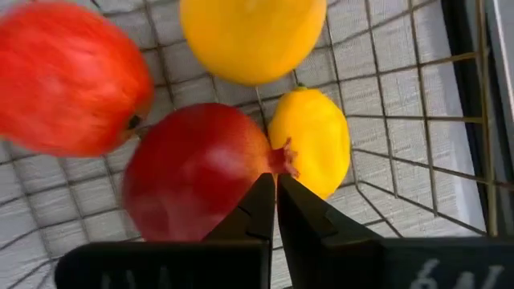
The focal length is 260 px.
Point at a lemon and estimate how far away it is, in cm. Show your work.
Position in the image: (311, 152)
Edge pixels: (282, 96), (344, 178)
Size in pixels = sqrt((344 - 282)**2 + (178 - 96)**2) = 103 px
Real size ~ 6.5 cm
Depth = focal length * real size / size in pixels = 260 * 6.5 / 103 = 16.4 cm
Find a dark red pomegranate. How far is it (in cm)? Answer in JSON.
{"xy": [196, 172], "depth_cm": 12.6}
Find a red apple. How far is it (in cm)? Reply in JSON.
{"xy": [68, 76], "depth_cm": 11.5}
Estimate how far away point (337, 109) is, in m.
0.168
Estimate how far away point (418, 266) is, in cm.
3.5
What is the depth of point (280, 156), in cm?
14.3
